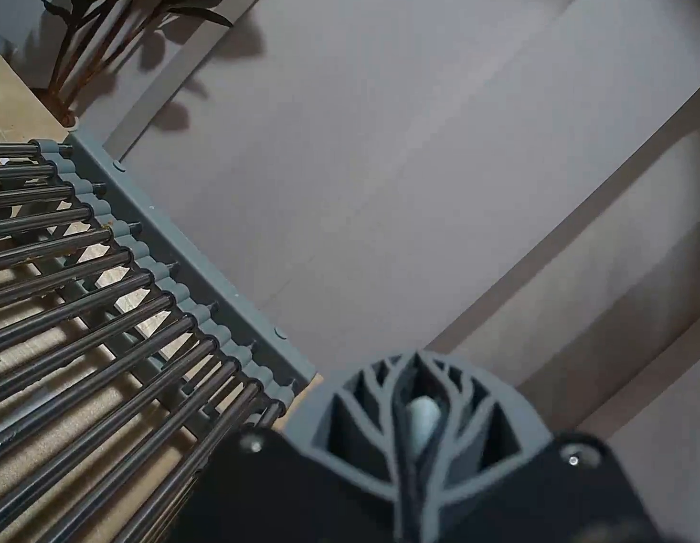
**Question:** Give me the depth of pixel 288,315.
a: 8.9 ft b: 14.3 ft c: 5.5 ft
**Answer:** c

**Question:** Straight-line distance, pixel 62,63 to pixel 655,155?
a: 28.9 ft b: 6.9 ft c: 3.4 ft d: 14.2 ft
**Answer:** b

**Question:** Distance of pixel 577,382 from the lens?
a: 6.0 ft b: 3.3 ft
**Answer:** a

